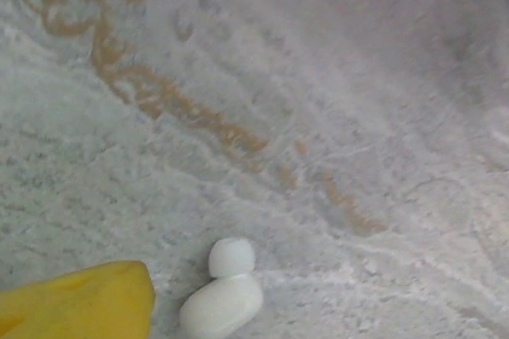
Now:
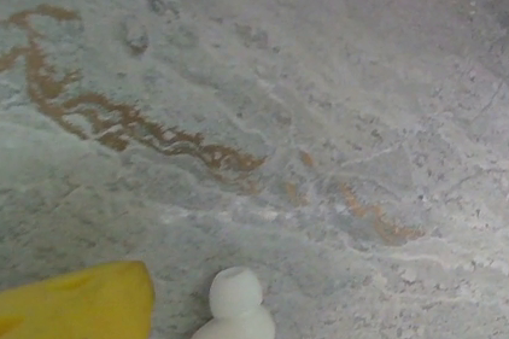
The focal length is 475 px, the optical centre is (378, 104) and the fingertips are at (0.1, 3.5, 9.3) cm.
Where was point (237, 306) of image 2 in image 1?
[234, 267]
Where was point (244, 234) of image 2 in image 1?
[241, 209]
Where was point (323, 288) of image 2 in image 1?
[300, 270]
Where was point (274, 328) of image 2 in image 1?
[262, 294]
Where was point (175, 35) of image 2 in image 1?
[214, 28]
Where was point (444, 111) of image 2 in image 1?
[409, 123]
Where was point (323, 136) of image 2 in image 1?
[316, 130]
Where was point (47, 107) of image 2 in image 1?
[103, 72]
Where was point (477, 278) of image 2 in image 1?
[425, 276]
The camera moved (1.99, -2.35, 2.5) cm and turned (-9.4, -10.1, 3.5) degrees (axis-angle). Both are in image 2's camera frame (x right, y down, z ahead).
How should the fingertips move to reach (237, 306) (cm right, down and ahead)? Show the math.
In image 1: (234, 267)
Lens distortion: small
With the camera's turn undone = (234, 267) rotated by (9.4, 10.1, -3.5) degrees = (333, 185)
Shift in y = 185 - 306 = -121 px
Pixels from centre = 185 - 104 = 81 px
Depth = (focal length * move down - pixels from centre * move ahead) / shift = (475 * (-2.35) - 81 * 2.5) / (-121) = (-1116.25 - 202.5) / (-121) = -1318.75 / (-121) = 10.9 cm
Right of the camera = (x - centre x) * depth / focal length = (237 - 378) * 10.9 / 475 = -3.2 cm
Down from the camera = (y - centre y) * depth / focal length = (306 - 104) * 10.9 / 475 = 4.6 cm
From the fingertips = (right, down, depth) - fingertips = (-3.2, 4.6, 10.9) - (0.1, 3.5, 9.3) = (-3.3, 1.1, 1.6) cm
If I closed now, would that point be between the fingertips? maybe
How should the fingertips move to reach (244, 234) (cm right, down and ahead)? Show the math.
In image 1: (241, 209)
Lens distortion: small
With the camera's turn undone = (241, 209) rotated by (9.4, 10.1, -3.5) degrees = (334, 132)
Shift in y = 132 - 234 = -102 px
Pixels from centre = 132 - 104 = 28 px
Depth = (focal length * move down - pixels from centre * move ahead) / shift = (475 * (-2.35) - 28 * 2.5) / (-102) = (-1116.25 - 70) / (-102) = -1186.25 / (-102) = 11.6 cm
Right of the camera = (x - centre x) * depth / focal length = (244 - 378) * 11.6 / 475 = -3.3 cm
Down from the camera = (y - centre y) * depth / focal length = (234 - 104) * 11.6 / 475 = 3.2 cm
From the fingertips = (right, down, depth) - fingertips = (-3.3, 3.2, 11.6) - (0.1, 3.5, 9.3) = (-3.4, -0.3, 2.3) cm
If I closed now, would that point be between the fingertips? no
